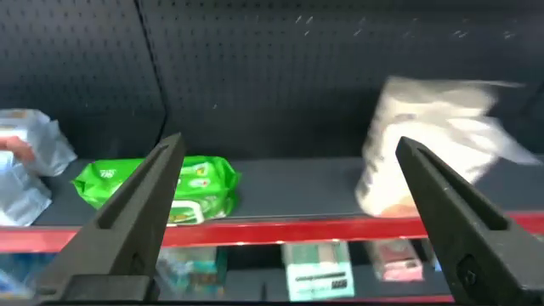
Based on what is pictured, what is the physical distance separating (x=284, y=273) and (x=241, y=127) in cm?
43.1

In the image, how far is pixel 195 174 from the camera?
0.39m

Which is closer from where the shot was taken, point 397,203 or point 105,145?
point 397,203

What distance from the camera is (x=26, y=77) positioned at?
58.2 cm

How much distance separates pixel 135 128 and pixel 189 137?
4.90 inches

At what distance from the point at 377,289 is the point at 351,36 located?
0.65 meters

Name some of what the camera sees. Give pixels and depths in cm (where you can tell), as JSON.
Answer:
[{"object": "white tissue pack", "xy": [408, 119]}, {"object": "green wipes pack", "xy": [199, 186], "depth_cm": 37.7}]

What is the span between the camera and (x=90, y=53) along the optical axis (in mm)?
559

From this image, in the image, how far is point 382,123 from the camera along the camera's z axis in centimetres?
48.2

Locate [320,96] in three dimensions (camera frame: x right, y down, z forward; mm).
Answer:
(107, -137, 640)

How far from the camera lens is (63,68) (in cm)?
57.3

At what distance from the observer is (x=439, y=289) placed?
30.45 inches

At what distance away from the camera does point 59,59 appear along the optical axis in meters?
0.56

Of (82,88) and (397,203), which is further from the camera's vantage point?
(82,88)

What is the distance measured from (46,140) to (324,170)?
48.0 cm

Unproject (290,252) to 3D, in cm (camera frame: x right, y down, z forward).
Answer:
(4.5, 25.4, 74.5)

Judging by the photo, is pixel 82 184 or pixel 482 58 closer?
pixel 82 184

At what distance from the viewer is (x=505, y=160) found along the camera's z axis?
0.55 metres
